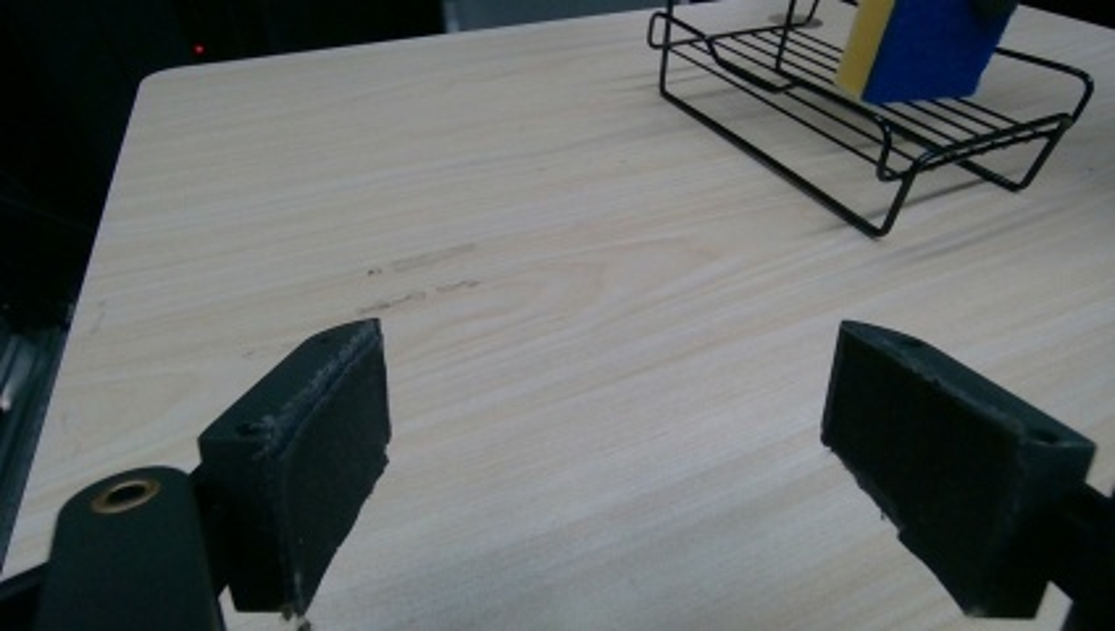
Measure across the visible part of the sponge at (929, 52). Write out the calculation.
True size ≈ 7.6 cm
Endpoints: (845, 52), (992, 52)
Apparent size = 992 - 845 = 147 px
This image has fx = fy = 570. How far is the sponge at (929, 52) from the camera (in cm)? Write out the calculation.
Depth = focal length * true size / apparent size = 570 * 7.6 / 147 = 29.5 cm
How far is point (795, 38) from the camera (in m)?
0.48
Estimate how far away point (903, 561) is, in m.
0.17
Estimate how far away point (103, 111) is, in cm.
104.8
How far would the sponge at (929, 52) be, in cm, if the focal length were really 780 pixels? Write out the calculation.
Depth = focal length * true size / apparent size = 780 * 7.6 / 147 = 40.3 cm
